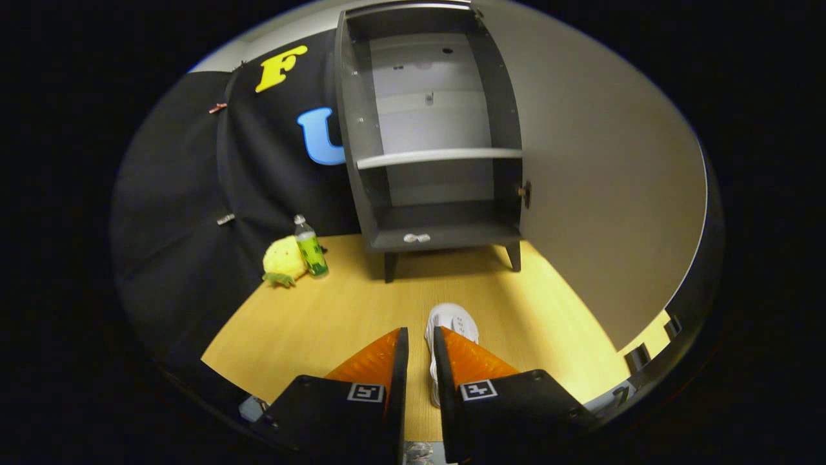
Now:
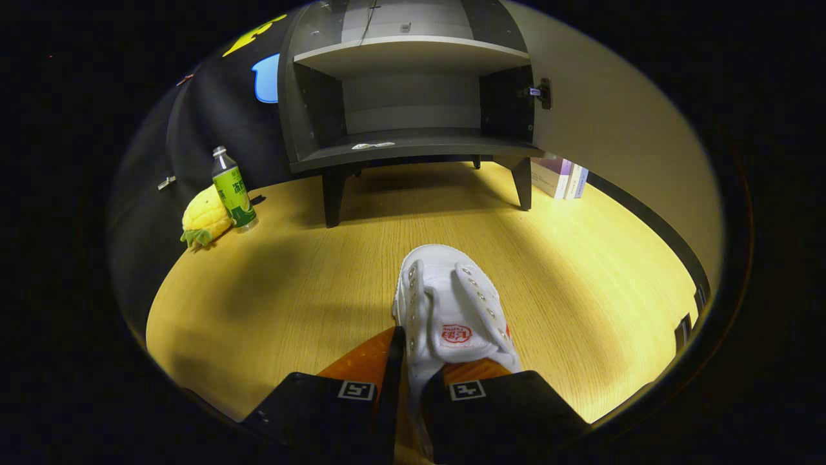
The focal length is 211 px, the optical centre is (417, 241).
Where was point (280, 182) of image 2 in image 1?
[335, 235]
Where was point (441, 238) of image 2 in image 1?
[457, 295]
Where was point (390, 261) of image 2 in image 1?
[425, 310]
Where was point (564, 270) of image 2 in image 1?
[530, 315]
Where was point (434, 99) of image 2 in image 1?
[458, 178]
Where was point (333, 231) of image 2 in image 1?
[389, 286]
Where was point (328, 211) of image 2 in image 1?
[387, 274]
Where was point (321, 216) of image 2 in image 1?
[381, 276]
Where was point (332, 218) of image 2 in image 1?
[389, 278]
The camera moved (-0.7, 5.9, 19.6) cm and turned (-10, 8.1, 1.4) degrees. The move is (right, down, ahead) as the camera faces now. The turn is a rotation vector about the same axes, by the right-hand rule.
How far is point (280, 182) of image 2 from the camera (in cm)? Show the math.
Same point in image 1: (335, 235)
Lens distortion: too large to triangulate
Depth ≈ 55.2 cm
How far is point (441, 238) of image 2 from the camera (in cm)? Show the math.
Same point in image 1: (457, 295)
Lens distortion: too large to triangulate
Depth ≈ 28.0 cm
